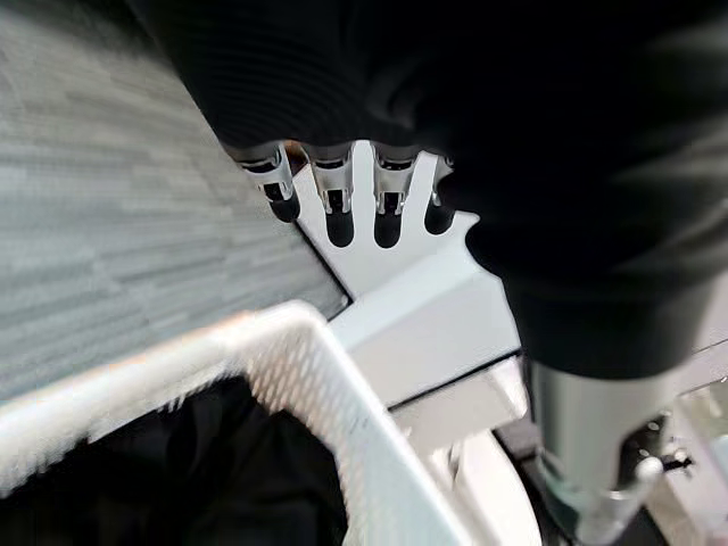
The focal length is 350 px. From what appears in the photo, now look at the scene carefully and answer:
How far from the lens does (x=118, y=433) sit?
0.228 meters

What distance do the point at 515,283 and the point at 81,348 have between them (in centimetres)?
77.7

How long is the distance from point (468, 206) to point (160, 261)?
92.6 cm

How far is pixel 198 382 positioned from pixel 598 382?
0.885 feet

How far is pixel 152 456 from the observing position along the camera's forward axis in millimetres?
237

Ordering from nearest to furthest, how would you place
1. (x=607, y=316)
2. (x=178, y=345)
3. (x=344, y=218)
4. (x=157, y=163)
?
(x=607, y=316) → (x=344, y=218) → (x=178, y=345) → (x=157, y=163)

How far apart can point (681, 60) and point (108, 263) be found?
0.905m

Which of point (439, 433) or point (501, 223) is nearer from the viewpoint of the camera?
point (501, 223)

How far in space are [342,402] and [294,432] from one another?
0.055 metres

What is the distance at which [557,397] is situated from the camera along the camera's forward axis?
85 millimetres

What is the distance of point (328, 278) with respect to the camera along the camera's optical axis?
4.824 ft

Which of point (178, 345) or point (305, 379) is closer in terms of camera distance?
point (178, 345)

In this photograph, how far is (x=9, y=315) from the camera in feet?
1.832

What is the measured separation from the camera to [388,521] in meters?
0.356

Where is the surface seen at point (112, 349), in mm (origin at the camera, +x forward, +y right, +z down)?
(672, -487, 103)

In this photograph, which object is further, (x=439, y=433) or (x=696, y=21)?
(x=439, y=433)

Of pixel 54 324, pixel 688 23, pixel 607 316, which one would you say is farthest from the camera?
pixel 54 324

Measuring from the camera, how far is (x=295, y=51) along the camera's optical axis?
5.8 centimetres

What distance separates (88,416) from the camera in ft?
0.686

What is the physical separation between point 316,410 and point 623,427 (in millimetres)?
316

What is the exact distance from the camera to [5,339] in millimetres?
538

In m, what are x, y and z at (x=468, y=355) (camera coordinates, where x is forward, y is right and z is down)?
(0.432, 0.118, 0.074)

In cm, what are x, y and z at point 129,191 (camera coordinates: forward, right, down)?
(86.2, -58.5, -25.0)
